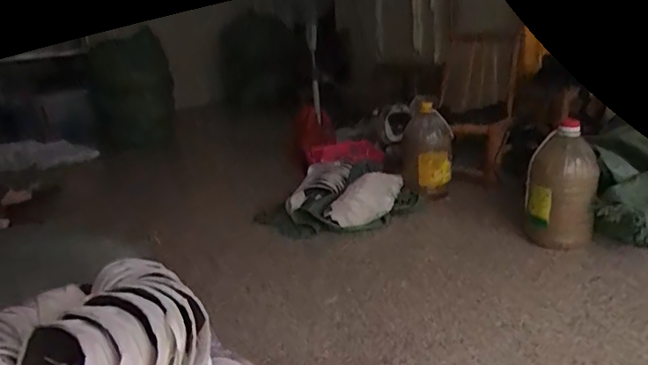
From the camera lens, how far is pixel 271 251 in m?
1.40

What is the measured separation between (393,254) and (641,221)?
692 mm

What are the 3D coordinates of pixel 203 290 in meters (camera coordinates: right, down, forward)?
(-0.298, 0.267, 1.258)

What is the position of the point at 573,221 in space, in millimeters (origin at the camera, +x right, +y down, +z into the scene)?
(761, 119, 1548)

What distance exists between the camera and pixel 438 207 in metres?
1.87

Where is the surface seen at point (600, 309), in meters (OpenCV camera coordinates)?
(0.704, 0.322, 1.295)

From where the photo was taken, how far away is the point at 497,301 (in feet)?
4.29

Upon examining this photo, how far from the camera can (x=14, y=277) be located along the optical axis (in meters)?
1.10

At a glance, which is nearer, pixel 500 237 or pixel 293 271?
pixel 293 271

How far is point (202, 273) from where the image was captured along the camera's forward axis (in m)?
1.27

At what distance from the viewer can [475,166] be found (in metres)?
2.10

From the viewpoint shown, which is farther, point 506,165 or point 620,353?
point 506,165

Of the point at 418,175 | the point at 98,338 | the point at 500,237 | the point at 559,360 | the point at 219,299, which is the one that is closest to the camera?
the point at 98,338

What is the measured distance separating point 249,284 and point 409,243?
0.55 m

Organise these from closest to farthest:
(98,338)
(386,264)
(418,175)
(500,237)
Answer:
(98,338) → (386,264) → (500,237) → (418,175)

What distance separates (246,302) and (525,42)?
1744mm

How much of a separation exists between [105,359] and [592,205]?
148.3cm

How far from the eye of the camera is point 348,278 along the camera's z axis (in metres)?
1.39

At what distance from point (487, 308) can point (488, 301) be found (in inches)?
1.10

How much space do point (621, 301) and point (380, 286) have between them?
2.039ft

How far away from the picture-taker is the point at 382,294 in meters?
1.35

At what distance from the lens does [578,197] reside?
1.54 metres

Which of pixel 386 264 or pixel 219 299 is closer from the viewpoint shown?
pixel 219 299
